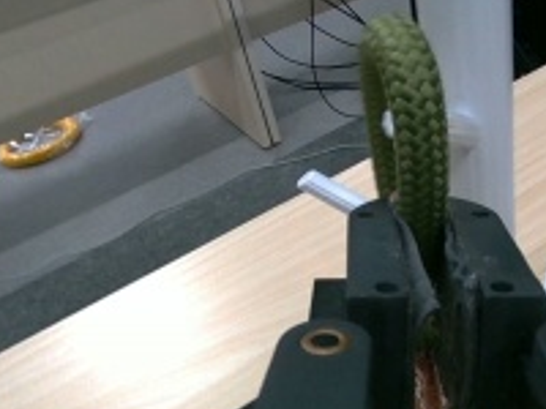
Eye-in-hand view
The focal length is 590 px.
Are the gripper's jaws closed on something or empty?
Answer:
They are closed on a braided cord.
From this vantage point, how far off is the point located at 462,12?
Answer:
Around 0.12 meters.
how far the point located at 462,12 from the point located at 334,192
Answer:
About 0.08 meters, straight-line.
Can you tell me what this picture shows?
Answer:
A dark gripper is holding a loop of green braided cord above a light wooden table, with a grey floor, some black cables and a yellow-orange ring-shaped object in the background.
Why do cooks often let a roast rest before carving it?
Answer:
Resting helps the meat hold on to its juices when it is cut.
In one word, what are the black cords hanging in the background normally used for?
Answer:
Wiring
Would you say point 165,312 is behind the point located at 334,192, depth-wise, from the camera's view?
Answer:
yes
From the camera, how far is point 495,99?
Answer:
It's roughly 0.13 meters from the lens.
